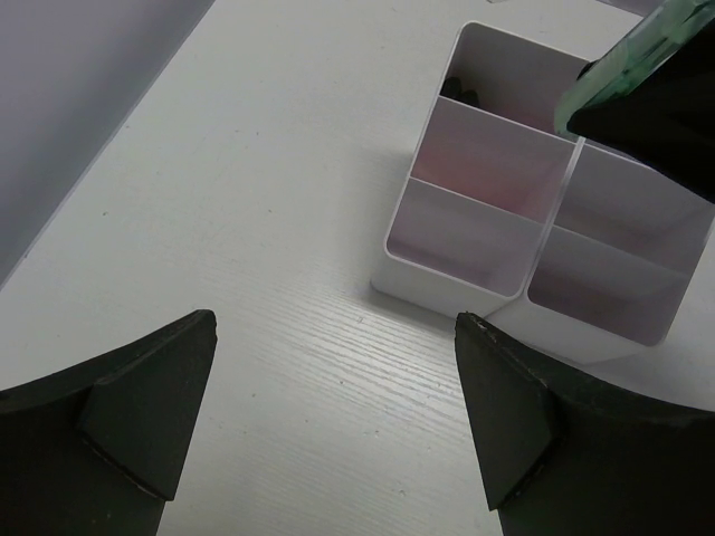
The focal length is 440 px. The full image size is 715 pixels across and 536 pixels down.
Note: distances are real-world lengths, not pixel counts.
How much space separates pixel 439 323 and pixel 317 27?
32.5 cm

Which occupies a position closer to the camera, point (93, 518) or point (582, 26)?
point (93, 518)

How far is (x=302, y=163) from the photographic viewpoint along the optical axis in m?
0.386

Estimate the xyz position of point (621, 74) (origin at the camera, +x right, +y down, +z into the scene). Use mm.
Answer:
(116, -84, 184)

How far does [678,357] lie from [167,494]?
395mm

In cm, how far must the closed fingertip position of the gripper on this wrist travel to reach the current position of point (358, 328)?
18.9

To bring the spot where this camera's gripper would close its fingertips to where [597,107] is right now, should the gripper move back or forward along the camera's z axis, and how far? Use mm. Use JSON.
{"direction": "forward", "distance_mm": 45}

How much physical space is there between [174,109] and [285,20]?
15.3cm

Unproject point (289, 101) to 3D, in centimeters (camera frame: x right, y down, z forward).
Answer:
(-5.5, -16.0, 40.9)

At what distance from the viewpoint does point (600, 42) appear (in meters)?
0.476

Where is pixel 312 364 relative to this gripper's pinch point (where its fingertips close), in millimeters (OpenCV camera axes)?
(-22, 51, 175)

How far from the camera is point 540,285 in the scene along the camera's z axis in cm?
34.9

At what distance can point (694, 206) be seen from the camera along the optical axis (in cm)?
28.4

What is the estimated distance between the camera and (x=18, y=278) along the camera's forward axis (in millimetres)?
328

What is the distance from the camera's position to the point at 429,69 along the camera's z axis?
43.9cm

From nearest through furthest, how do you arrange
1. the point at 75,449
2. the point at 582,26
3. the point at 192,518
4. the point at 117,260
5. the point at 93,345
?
1. the point at 75,449
2. the point at 192,518
3. the point at 93,345
4. the point at 117,260
5. the point at 582,26

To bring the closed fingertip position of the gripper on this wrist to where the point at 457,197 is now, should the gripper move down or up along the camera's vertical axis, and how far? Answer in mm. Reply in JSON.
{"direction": "up", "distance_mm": 65}

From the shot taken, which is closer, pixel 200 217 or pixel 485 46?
pixel 485 46

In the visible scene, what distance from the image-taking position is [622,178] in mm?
285

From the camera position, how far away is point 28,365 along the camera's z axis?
30.6cm

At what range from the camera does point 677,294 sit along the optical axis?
0.273 metres

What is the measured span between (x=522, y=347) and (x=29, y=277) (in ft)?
1.183

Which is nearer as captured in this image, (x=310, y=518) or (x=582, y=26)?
(x=310, y=518)

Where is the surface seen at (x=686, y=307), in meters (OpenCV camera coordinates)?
(0.287, 0.030, 0.369)

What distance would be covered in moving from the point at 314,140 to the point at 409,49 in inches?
5.97

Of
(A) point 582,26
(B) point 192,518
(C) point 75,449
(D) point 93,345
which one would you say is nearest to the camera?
(C) point 75,449
